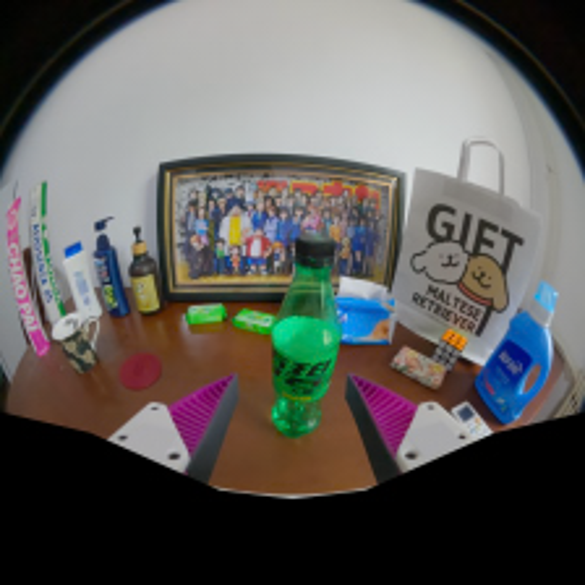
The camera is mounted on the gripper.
**Question:** Suppose the dark bottle at (142, 270) moved straight down the image without any sideways drift. Would it end up in the left half of the frame?
**Answer:** yes

**Question:** Which side of the dark bottle at (142, 270), right or left from the camera's view, can a gripper come in from sideways with no risk of bumping the green bottle at (306, 330)?
**Answer:** left

**Question:** With fake shallow focus locked on the nearest part of the scene, which of the green bottle at (306, 330) or the dark bottle at (142, 270) would look crisper?
**Answer:** the green bottle

